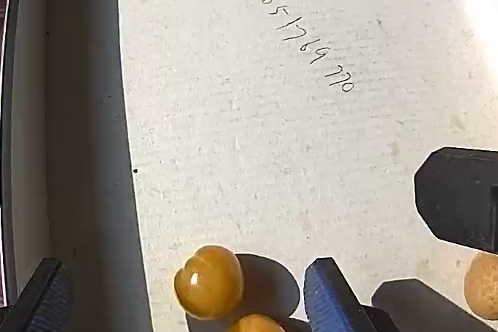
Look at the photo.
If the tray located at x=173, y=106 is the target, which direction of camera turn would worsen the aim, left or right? right
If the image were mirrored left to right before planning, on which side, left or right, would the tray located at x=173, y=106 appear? right
